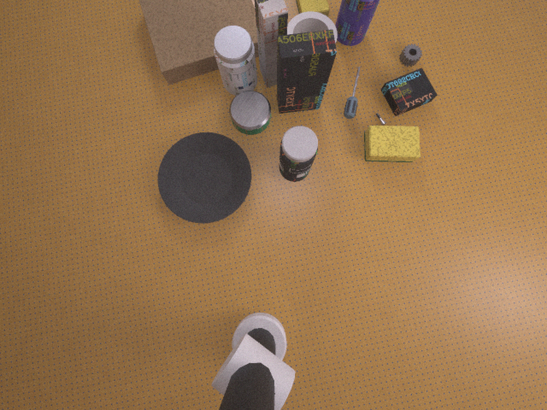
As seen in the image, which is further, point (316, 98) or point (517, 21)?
point (517, 21)

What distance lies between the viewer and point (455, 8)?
2.176 feet

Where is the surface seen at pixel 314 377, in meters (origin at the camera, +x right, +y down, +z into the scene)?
(0.075, 0.319, 0.539)

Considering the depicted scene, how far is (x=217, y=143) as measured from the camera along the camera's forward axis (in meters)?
0.598

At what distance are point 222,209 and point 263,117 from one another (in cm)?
20.2

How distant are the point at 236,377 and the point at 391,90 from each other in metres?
0.583

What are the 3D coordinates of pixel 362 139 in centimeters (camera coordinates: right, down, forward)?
(18.7, -13.7, 61.3)

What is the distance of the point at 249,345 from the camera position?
1.221ft

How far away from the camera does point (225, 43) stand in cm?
51.5

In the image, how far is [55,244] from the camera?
0.580 metres

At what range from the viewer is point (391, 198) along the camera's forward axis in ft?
1.944

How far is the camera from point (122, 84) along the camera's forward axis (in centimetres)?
63.6

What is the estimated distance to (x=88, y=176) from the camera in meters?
0.603

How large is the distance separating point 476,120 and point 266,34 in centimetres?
47.4

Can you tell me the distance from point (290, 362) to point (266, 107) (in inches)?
19.46

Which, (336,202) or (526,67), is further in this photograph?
(526,67)
